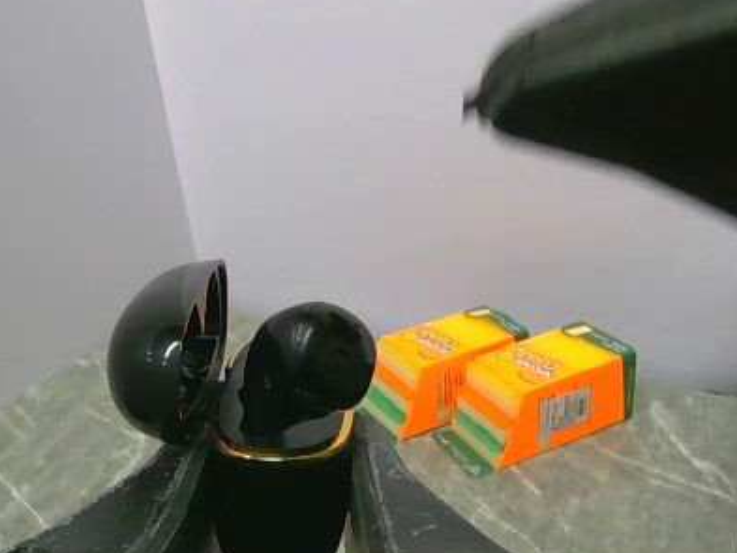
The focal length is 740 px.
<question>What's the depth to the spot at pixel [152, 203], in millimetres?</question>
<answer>approximately 920 millimetres</answer>
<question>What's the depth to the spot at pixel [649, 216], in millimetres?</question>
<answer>approximately 683 millimetres</answer>
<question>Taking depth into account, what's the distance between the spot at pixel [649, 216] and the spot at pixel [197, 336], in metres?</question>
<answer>approximately 0.628 metres</answer>
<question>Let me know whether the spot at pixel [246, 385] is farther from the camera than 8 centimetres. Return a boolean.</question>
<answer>true</answer>
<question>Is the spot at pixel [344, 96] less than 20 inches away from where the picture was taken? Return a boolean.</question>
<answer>false</answer>
